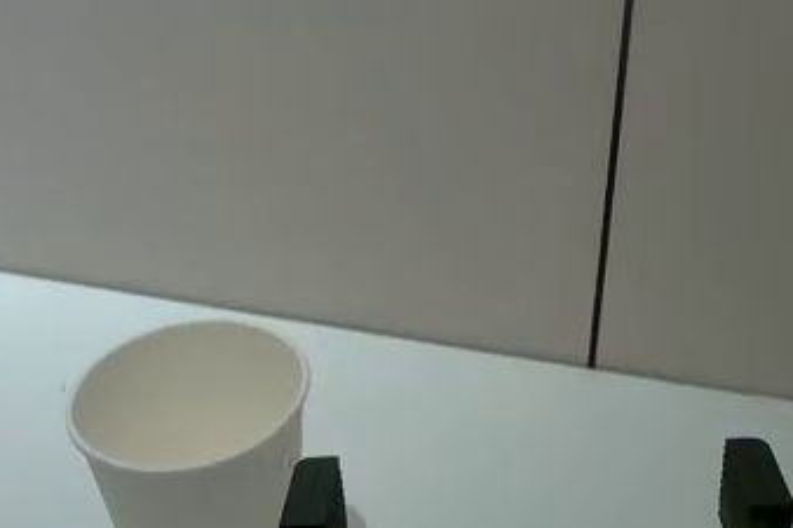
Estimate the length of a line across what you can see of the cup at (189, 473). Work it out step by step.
True size ~ 8.2 cm
Edges: (108, 511), (299, 422)
Size in pixels = sqrt((299 - 108)**2 + (511 - 422)**2) = 211 px
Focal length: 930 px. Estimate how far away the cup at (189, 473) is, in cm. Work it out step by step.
Depth = focal length * true size / size in pixels = 930 * 8.2 / 211 = 36.1 cm
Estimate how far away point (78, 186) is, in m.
0.558
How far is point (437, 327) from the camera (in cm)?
56.3
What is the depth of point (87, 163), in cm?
54.9
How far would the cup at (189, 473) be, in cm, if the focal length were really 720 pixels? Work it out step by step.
Depth = focal length * true size / size in pixels = 720 * 8.2 / 211 = 28.0 cm
